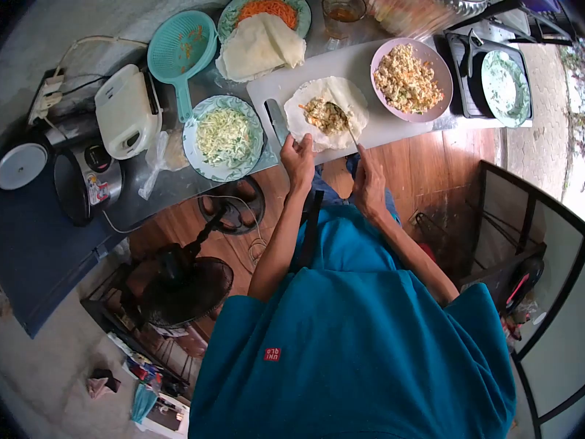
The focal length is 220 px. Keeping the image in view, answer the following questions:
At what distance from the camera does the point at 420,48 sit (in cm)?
32.3

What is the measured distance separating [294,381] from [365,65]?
585mm

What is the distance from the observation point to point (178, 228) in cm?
166.8

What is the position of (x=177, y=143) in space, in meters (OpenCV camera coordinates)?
(-0.290, -0.192, 0.486)

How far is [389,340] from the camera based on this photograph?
0.691 feet

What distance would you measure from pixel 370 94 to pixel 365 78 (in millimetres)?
39

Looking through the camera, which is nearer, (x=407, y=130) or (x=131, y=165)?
(x=407, y=130)

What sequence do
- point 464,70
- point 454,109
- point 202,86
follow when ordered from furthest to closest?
point 202,86
point 454,109
point 464,70

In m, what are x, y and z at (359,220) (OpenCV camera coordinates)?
(0.147, 0.001, 0.474)

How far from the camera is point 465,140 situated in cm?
103.8

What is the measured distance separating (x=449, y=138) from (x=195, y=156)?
1.371m

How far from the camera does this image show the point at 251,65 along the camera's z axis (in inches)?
15.59

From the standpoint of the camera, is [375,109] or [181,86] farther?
[375,109]

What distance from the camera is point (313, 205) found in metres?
0.563

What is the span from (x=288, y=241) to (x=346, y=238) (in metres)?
0.123

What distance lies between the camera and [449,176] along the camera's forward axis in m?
1.186

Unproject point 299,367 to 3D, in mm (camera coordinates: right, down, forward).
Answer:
(7, 163, 208)

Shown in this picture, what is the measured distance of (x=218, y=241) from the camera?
66.82 inches

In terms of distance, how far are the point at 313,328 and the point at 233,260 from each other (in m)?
1.553

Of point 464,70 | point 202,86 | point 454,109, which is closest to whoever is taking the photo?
point 464,70

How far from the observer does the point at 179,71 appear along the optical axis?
0.415 metres

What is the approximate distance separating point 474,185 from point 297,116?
4.794ft

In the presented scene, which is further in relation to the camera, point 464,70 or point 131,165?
point 131,165
